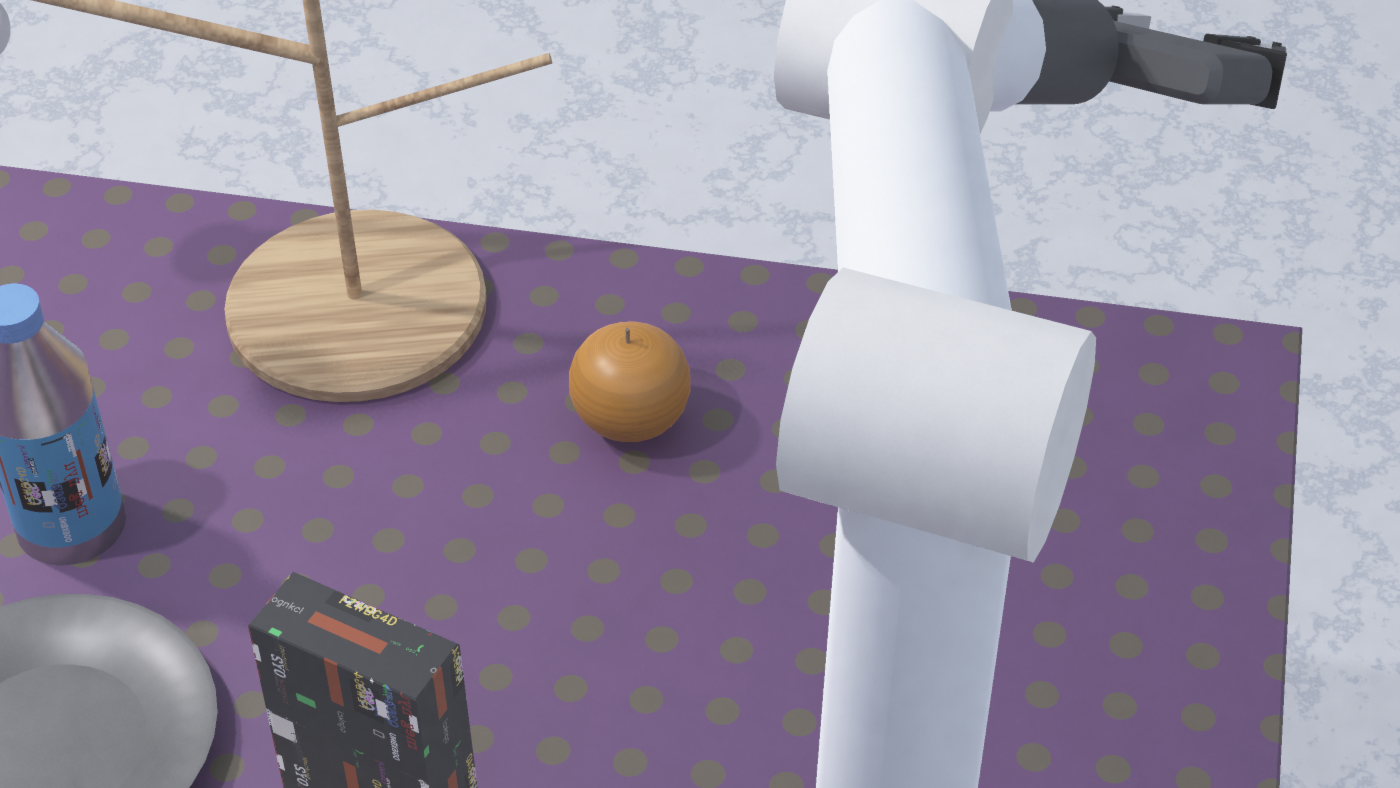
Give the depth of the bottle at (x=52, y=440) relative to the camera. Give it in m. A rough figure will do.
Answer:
1.4
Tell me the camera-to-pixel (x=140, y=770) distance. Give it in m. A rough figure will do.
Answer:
1.3
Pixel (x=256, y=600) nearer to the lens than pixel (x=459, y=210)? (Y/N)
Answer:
Y.
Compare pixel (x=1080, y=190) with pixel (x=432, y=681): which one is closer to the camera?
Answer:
pixel (x=432, y=681)
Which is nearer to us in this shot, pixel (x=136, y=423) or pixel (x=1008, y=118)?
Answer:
pixel (x=136, y=423)
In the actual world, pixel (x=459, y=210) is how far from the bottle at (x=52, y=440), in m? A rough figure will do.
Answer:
1.2
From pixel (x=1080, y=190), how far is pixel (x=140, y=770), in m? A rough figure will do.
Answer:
1.5
